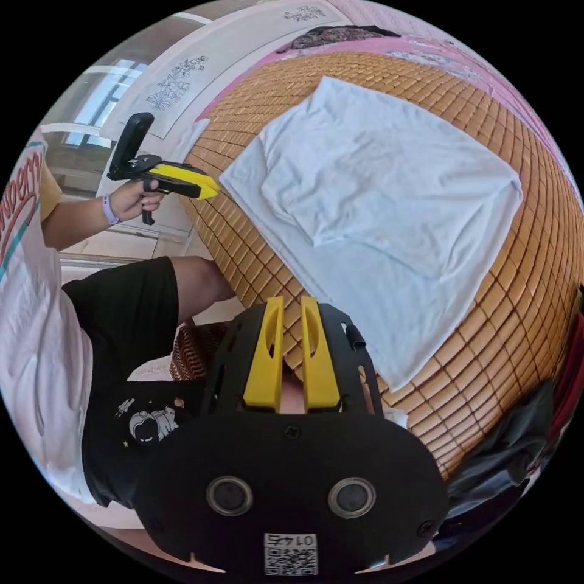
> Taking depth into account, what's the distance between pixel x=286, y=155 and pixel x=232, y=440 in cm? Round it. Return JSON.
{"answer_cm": 40}
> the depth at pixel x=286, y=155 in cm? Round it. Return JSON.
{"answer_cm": 27}
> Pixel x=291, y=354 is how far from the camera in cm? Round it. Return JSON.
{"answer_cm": 25}
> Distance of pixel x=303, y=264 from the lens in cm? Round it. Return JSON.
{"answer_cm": 25}
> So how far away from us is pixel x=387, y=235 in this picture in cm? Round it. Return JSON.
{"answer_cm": 19}
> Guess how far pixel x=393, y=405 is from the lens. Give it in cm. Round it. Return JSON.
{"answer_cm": 18}
